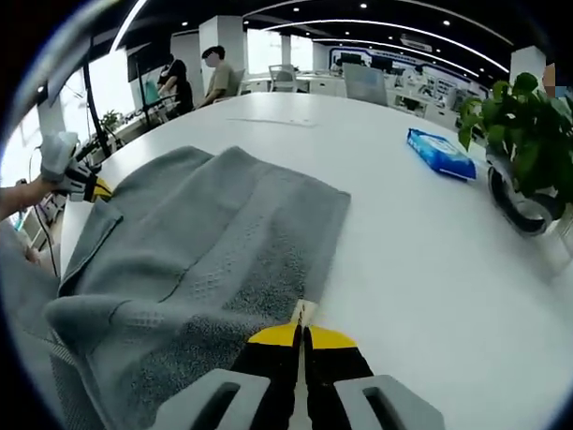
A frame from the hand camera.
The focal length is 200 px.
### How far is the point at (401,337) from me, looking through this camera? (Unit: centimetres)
Around 9.8 cm.

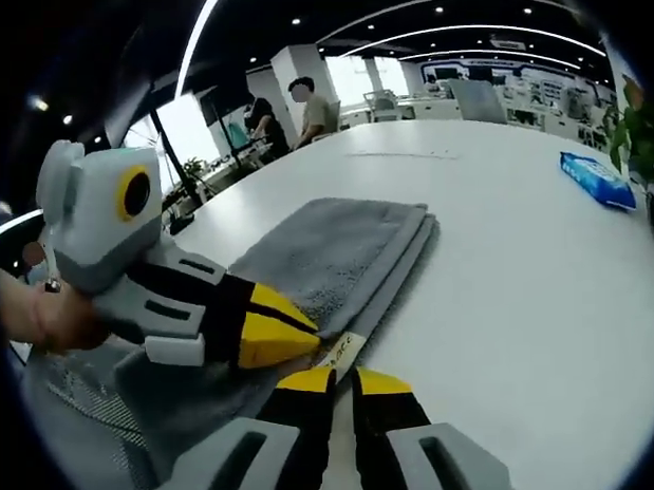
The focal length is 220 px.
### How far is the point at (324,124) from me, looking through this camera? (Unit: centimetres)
Around 192.0 cm.

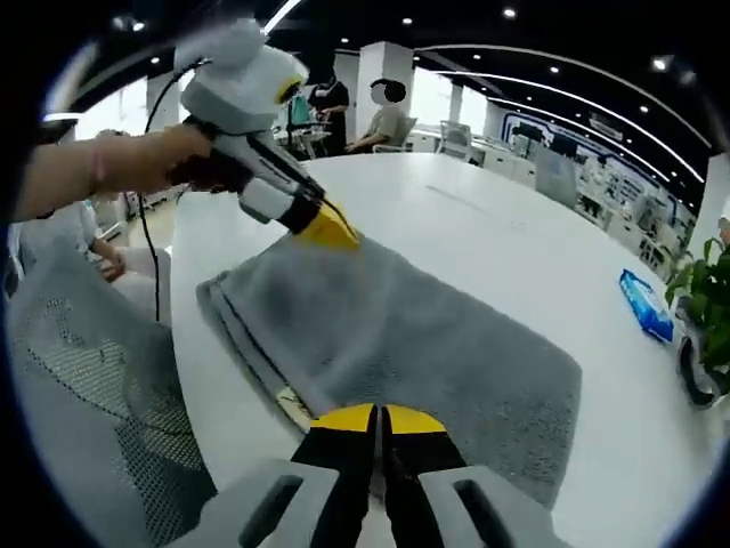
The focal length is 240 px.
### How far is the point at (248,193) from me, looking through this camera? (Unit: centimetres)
Around 12.2 cm.

